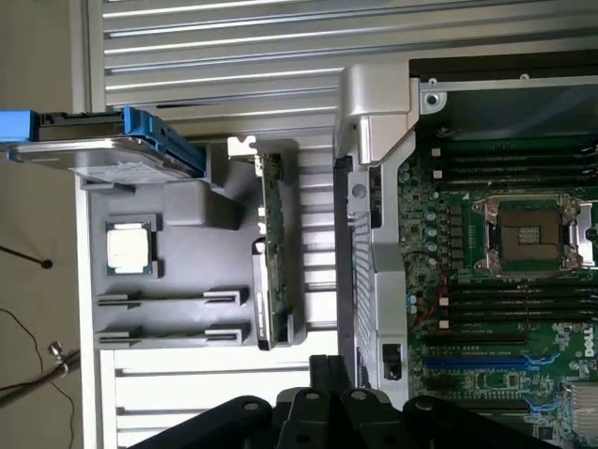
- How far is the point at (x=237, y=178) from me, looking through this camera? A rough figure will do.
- ~0.37 m
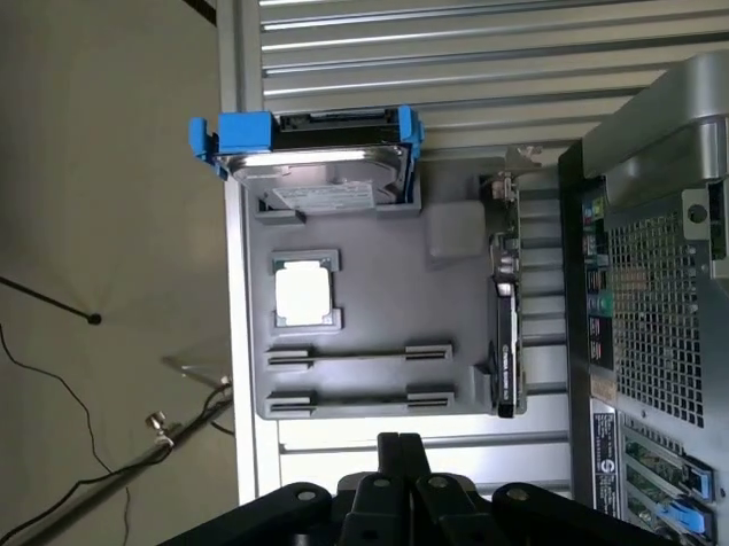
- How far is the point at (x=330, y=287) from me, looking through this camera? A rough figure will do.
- ~0.36 m
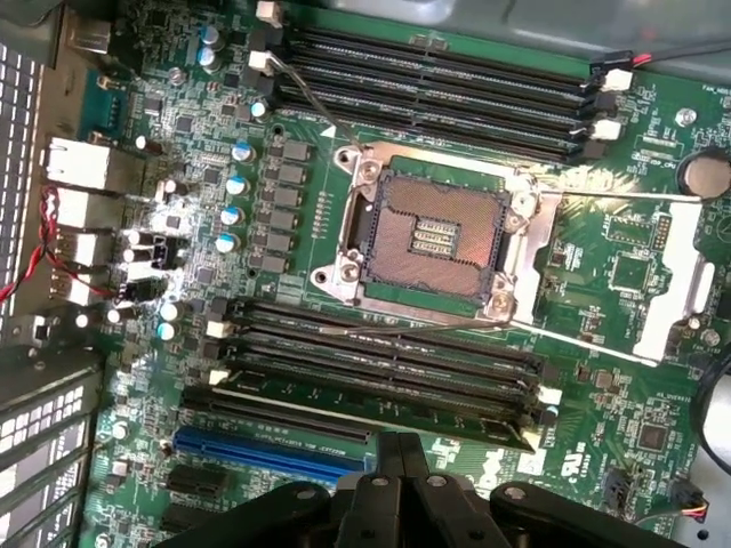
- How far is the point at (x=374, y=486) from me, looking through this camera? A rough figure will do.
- ~0.10 m
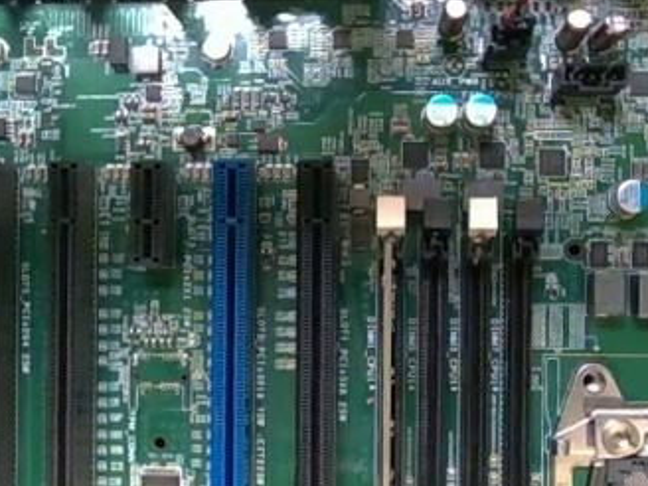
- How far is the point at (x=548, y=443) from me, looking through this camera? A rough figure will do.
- ~0.19 m
